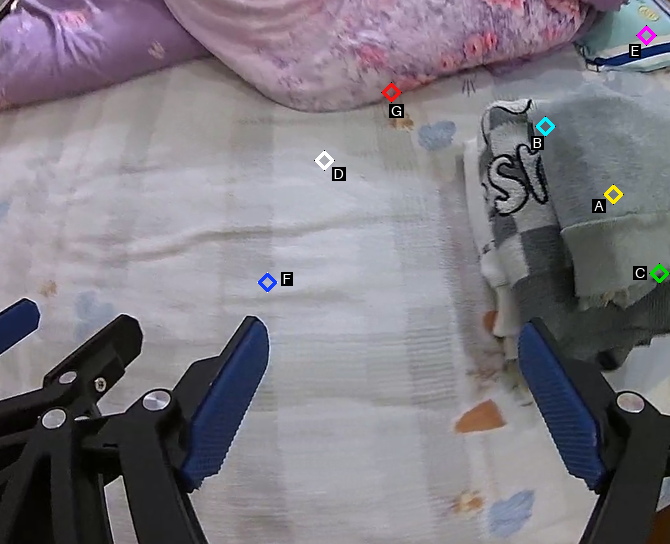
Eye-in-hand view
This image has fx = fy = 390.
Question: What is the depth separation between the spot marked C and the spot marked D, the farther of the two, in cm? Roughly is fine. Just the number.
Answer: 25

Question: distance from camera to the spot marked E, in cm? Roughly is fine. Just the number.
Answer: 58

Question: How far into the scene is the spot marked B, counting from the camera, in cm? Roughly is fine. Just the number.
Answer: 36

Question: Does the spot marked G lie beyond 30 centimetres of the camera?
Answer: yes

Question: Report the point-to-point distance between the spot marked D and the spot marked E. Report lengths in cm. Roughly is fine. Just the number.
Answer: 83

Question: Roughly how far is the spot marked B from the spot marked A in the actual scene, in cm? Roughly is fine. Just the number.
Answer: 11

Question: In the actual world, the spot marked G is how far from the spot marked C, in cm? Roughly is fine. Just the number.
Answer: 49

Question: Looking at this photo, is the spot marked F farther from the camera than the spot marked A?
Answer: yes

